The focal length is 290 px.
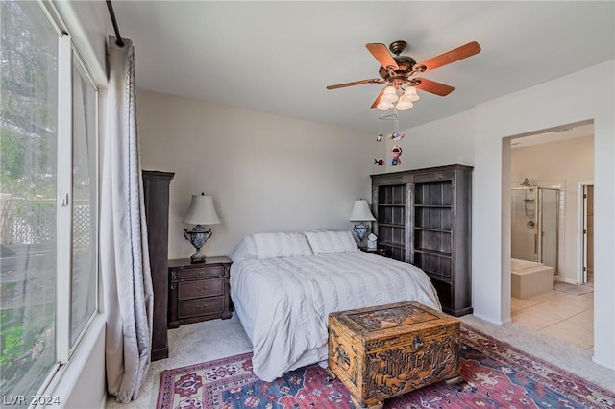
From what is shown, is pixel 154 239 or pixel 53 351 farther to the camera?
pixel 154 239

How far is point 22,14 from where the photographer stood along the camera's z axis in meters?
1.00

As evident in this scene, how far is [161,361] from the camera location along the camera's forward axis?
8.00 ft

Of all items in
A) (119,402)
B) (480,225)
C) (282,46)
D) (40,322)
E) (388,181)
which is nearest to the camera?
(40,322)

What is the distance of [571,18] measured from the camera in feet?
6.53

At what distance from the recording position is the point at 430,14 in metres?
1.96

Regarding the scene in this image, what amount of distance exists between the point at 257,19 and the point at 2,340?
2.16m

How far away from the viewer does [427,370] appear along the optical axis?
6.51ft

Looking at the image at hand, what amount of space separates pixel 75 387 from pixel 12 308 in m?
0.61

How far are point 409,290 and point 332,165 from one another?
2508 mm

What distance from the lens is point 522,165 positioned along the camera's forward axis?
234 inches

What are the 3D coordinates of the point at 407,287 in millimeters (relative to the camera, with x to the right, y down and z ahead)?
(940, 778, 2693)

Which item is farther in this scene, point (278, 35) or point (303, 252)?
point (303, 252)

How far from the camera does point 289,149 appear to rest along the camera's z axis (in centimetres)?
430

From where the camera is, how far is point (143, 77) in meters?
3.03

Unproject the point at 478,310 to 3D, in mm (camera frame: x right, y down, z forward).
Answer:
(2117, 1318, 3570)

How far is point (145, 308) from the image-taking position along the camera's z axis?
2.09 meters

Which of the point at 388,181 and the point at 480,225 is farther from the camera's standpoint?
the point at 388,181

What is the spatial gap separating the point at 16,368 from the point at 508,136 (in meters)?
4.21

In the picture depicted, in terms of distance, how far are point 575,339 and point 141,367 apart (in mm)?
4023

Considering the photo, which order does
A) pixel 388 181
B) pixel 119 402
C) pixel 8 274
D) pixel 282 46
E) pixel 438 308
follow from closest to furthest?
pixel 8 274 → pixel 119 402 → pixel 282 46 → pixel 438 308 → pixel 388 181

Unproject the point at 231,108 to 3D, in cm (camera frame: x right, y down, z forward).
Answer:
(-103, -130, 389)

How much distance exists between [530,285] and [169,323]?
5.07 m
